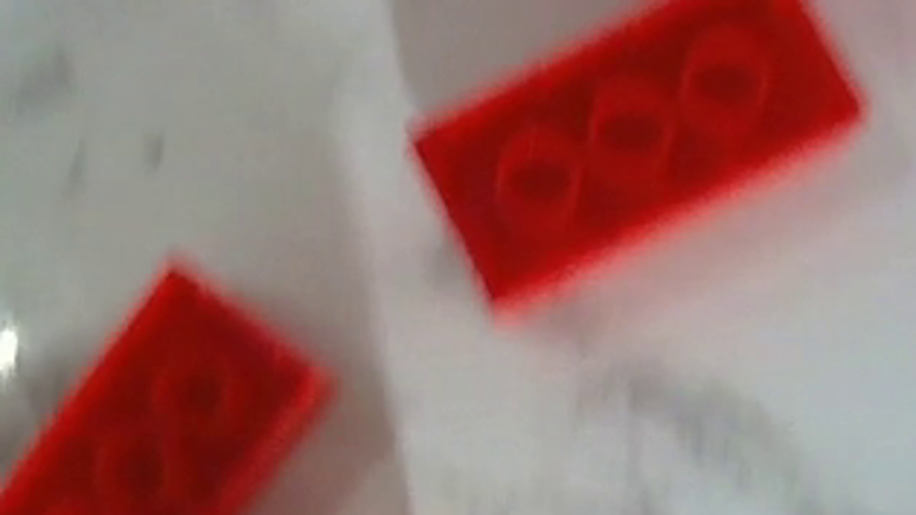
[INFO] longest side of the red lego seen at column 716, row 85 (m): 0.062
[INFO] distance camera to the red lego seen at column 716, row 85 (m): 0.175
[INFO] object width the red lego seen at column 716, row 85 (m): 0.030
